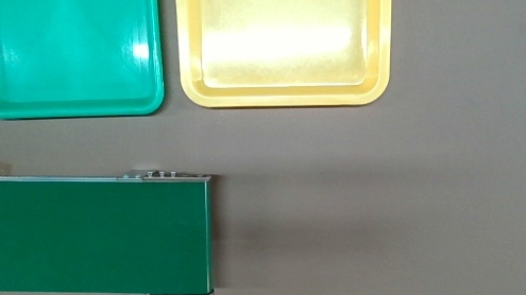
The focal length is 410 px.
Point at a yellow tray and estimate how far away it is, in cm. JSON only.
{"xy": [284, 13], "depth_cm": 52.7}
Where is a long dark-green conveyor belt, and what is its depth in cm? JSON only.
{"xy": [71, 232], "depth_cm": 51.8}
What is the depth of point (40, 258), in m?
0.524
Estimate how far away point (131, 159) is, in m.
0.568
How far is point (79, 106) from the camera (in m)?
0.541
